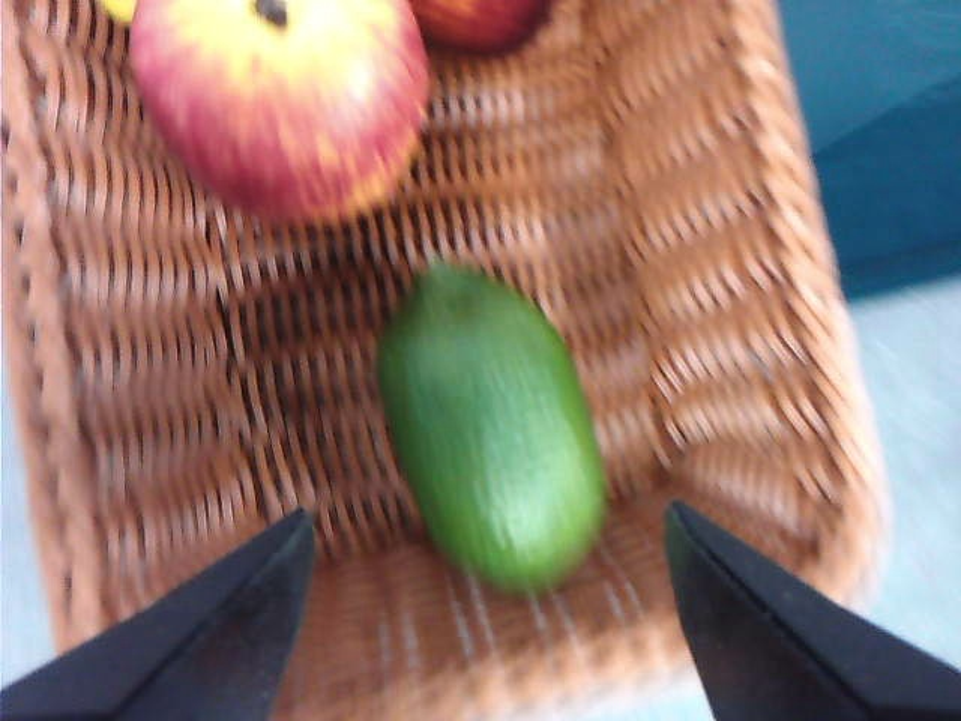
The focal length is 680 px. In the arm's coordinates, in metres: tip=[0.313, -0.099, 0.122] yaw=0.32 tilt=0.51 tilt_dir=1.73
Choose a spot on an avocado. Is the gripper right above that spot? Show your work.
Avocado: pixel (490, 427)
Where the gripper would land: (481, 510)
Offset right in the picture ≈ 0.002 m
Offset up in the picture ≈ 0.019 m
Picture right, in the arm's axes = (cos(yaw), sin(yaw)) = (cos(0.32), sin(0.32)) = (0.949, 0.315)
Picture up, in the arm's axes = (-sin(yaw), cos(yaw)) = (-0.315, 0.949)
Move = offset right * picture right + offset up * picture up = 0.002 * (0.949, 0.315) + 0.019 * (-0.315, 0.949) = (-0.004, 0.019) m
New position = tip + move = (0.313, -0.099) + (-0.004, 0.019) = (0.309, -0.080) m
Length of the move = sqrt((-0.004)^2 + 0.019^2) = 0.019 m
Lined up (within 0.02 m)? 0.019 < 0.02, so yes
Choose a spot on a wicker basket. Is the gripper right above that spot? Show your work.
Wicker basket: pixel (707, 302)
Where the gripper would land: (481, 510)
Offset right in the picture ≈ 0.067 m
Offset up in the picture ≈ 0.056 m
Picture right, in the arm's axes = (cos(yaw), sin(yaw)) = (cos(0.32), sin(0.32)) = (0.949, 0.315)
Picture up, in the arm's axes = (-sin(yaw), cos(yaw)) = (-0.315, 0.949)
Move = offset right * picture right + offset up * picture up = 0.067 * (0.949, 0.315) + 0.056 * (-0.315, 0.949) = (0.046, 0.074) m
New position = tip + move = (0.313, -0.099) + (0.046, 0.074) = (0.359, -0.025) m
Length of the move = sqrt(0.046^2 + 0.074^2) = 0.087 m
Lined up (within 0.02 m)? 0.087 >= 0.02, so no
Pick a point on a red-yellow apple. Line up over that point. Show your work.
Red-yellow apple: pixel (278, 99)
Where the gripper would land: (481, 510)
Offset right in the picture ≈ -0.046 m
Offset up in the picture ≈ 0.090 m
Picture right, in the arm's axes = (cos(yaw), sin(yaw)) = (cos(0.32), sin(0.32)) = (0.949, 0.315)
Picture up, in the arm's axes = (-sin(yaw), cos(yaw)) = (-0.315, 0.949)
Move = offset right * picture right + offset up * picture up = -0.046 * (0.949, 0.315) + 0.090 * (-0.315, 0.949) = (-0.072, 0.071) m
New position = tip + move = (0.313, -0.099) + (-0.072, 0.071) = (0.241, -0.028) m
Length of the move = sqrt((-0.072)^2 + 0.071^2) = 0.101 m
Lined up already (within 0.02 m)? 0.101 >= 0.02, so no
